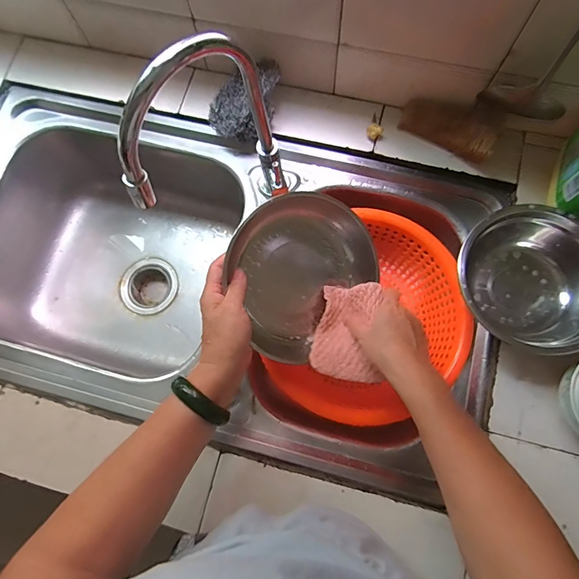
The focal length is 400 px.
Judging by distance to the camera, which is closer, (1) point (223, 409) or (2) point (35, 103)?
(1) point (223, 409)

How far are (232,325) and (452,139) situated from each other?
14.50 inches

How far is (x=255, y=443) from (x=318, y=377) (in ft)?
0.358

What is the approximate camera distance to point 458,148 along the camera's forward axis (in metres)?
0.505

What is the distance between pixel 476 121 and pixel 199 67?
1.292 ft

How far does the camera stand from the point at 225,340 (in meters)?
0.376

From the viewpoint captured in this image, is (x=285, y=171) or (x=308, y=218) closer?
(x=308, y=218)

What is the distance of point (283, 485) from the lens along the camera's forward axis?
1.450 ft

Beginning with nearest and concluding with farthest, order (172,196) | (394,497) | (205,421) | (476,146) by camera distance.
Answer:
(205,421), (394,497), (476,146), (172,196)

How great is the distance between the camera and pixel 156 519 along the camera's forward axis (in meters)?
0.346

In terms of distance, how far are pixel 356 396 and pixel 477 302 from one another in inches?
7.34

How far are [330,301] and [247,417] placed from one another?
0.559 ft

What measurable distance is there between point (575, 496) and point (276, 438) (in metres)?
0.325

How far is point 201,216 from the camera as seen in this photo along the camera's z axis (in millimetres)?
797

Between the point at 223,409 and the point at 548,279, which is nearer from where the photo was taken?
the point at 223,409

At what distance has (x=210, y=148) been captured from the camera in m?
0.575

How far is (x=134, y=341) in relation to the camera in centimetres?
65.0

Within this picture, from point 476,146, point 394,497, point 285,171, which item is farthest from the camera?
point 285,171

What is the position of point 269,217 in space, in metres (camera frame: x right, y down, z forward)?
(-0.021, -0.077, 0.425)

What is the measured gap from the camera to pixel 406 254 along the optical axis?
557 mm

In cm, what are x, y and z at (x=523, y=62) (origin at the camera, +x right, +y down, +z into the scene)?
(25.9, -25.1, 43.9)

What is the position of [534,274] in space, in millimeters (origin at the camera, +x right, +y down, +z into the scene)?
(296, -18, 479)

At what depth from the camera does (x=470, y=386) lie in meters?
0.475
